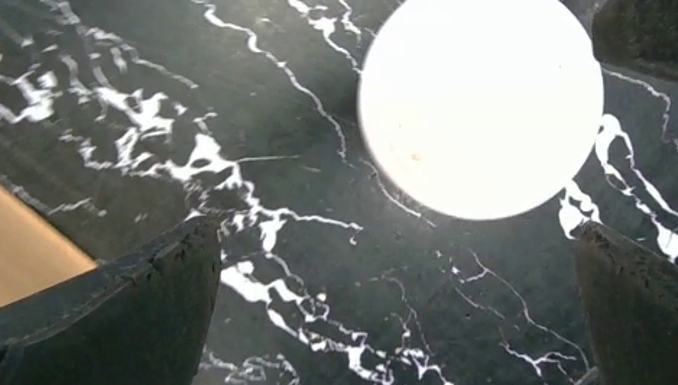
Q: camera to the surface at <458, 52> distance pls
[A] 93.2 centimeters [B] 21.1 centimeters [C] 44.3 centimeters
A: B
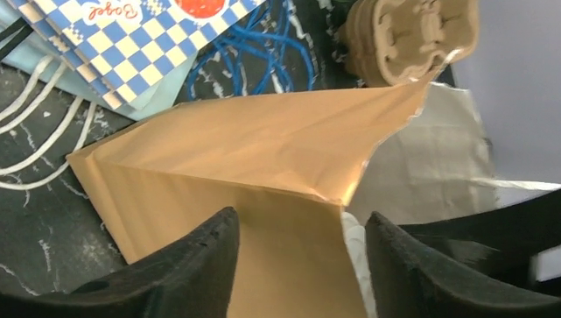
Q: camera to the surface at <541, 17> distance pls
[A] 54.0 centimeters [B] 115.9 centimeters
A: A
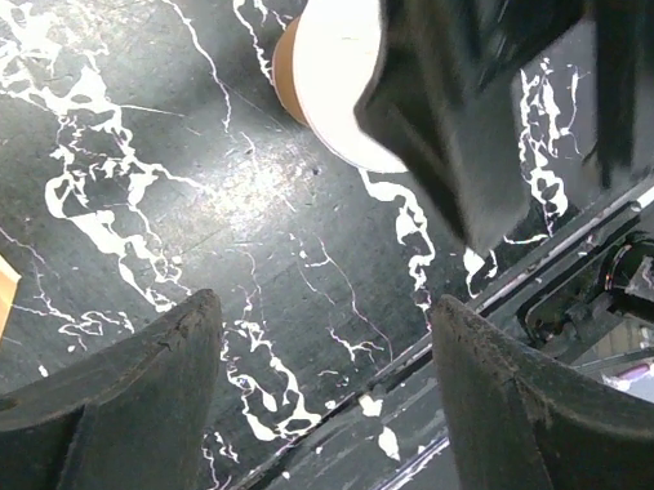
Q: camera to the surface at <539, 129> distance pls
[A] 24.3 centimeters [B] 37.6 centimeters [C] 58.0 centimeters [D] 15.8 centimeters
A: B
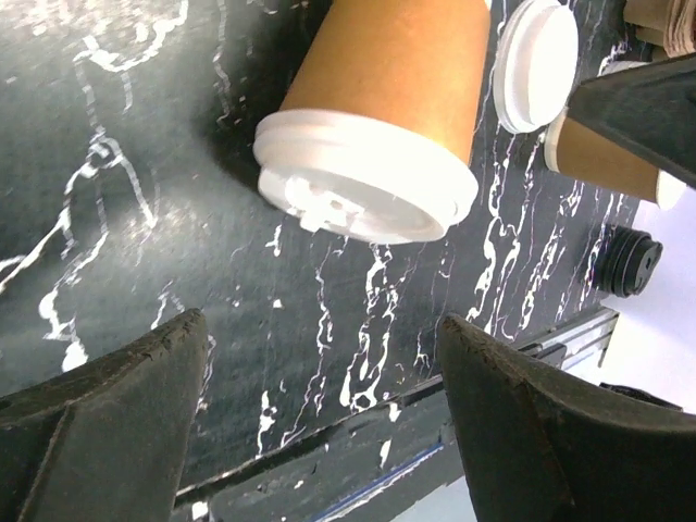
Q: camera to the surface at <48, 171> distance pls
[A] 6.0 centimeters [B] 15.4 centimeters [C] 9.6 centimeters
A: B
